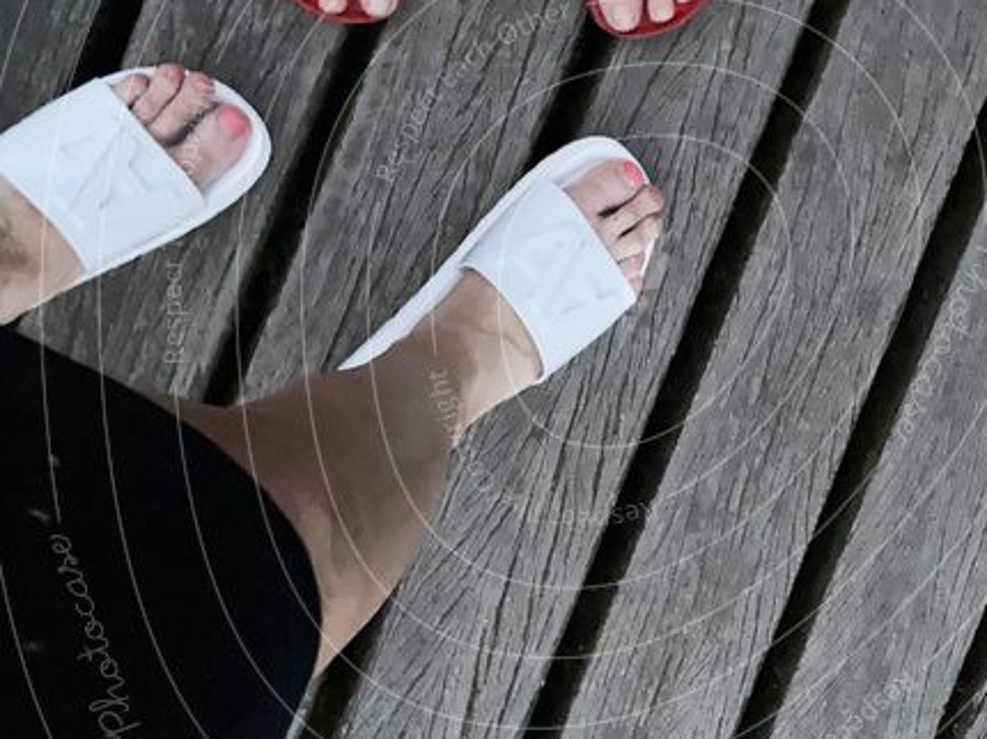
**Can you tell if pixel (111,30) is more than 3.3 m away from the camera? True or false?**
false

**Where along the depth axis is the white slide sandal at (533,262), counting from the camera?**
roughly 1.41 m

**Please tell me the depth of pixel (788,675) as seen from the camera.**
roughly 1.43 m

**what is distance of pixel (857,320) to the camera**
roughly 1.43 m

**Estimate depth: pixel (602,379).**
roughly 1.42 m

